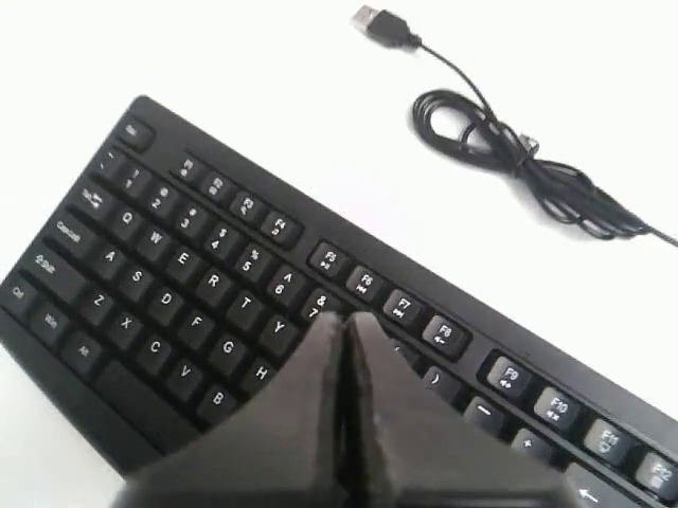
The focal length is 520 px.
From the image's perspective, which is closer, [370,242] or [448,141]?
[370,242]

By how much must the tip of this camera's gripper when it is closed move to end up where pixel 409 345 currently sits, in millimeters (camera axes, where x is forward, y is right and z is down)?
(92, 27, 12)

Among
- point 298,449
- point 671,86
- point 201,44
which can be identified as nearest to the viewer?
point 298,449

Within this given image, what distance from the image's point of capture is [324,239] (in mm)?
235

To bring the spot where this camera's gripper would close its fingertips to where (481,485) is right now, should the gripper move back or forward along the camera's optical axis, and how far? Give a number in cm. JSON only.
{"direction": "back", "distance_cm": 6.7}

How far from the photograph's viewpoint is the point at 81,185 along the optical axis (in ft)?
0.883

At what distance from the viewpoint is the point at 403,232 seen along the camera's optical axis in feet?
0.812

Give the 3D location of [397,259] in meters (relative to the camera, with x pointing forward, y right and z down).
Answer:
(0.225, 0.026, 0.012)

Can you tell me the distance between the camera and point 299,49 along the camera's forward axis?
0.286 m

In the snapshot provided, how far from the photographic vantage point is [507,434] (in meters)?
0.196

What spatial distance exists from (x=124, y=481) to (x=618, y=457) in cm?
20.6

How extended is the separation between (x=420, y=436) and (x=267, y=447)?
0.019 m

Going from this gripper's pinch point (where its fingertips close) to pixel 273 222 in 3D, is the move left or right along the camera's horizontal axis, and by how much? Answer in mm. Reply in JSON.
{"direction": "left", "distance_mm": 31}

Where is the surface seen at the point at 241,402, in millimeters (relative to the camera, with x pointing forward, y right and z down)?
(221, -41, 72)

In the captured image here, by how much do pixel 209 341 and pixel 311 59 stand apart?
0.156 metres

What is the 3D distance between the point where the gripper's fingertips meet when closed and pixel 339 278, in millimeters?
107

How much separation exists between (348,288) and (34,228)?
0.593ft

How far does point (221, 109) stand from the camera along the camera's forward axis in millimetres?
285

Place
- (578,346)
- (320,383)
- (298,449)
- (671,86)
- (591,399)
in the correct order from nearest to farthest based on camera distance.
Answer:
(298,449), (320,383), (591,399), (578,346), (671,86)

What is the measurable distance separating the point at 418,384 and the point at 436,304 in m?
0.134

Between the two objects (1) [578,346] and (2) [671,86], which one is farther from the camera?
(2) [671,86]

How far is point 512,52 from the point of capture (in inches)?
10.29

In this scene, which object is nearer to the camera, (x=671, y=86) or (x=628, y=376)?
(x=628, y=376)

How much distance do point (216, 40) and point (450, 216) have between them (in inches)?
6.56

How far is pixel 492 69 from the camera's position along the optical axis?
0.261 m

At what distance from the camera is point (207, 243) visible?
24.3cm

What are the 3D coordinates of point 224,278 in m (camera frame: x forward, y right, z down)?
(0.237, -0.052, 0.021)
